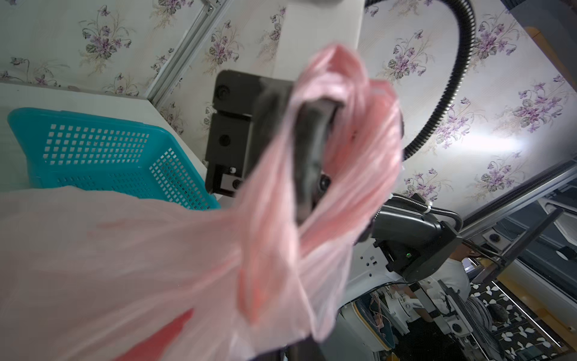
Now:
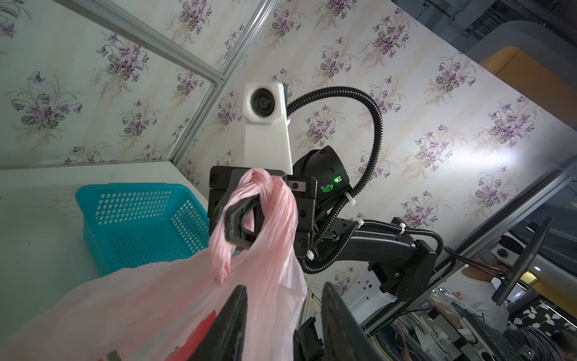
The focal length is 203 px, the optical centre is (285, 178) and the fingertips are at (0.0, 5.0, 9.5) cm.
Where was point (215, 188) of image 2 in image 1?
[222, 110]
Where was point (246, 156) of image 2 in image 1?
[278, 64]
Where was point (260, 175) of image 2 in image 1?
[349, 66]
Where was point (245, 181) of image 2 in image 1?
[321, 67]
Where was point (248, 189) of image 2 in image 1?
[335, 82]
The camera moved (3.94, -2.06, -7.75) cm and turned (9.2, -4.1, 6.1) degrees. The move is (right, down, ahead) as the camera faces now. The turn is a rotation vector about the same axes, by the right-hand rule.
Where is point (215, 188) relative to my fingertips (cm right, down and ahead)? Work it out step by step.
In image 1: (222, 110)
Lens distortion: small, but non-square pixels can throw off triangulation
Estimated depth ≈ 18.6 cm
Right of the camera = (x - centre x) * depth / focal length = (215 - 285) * 18.6 / 203 = -6.4 cm
Down from the camera = (y - centre y) * depth / focal length = (188 - 178) * 18.6 / 203 = 0.9 cm
Offset = (right, down, depth) - fingertips = (-6.4, 0.9, 18.6) - (0.0, 5.0, 9.5) = (-6.4, -4.1, 9.1) cm
Is that point where the fingertips would close? no
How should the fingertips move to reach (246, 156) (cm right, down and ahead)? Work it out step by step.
In image 1: (278, 64)
Lens distortion: small
Corrected for the turn = (278, 64) rotated by (-9.2, 4.1, -6.1) degrees = (283, 104)
Shift in y = 104 - 156 = -52 px
Pixels from centre = 104 - 178 = -74 px
Depth = (focal length * move down - pixels from centre * move ahead) / shift = (203 * (-2.06) - (-74) * (-7.75)) / (-52) = (-418.18 - 573.5) / (-52) = -991.68 / (-52) = 19.1 cm
Right of the camera ≈ -3.7 cm
Down from the camera ≈ -1.9 cm
Offset = (right, down, depth) - fingertips = (-3.7, -1.9, 19.1) - (0.0, 5.0, 9.5) = (-3.7, -6.9, 9.6) cm
Is that point where the fingertips would close? no
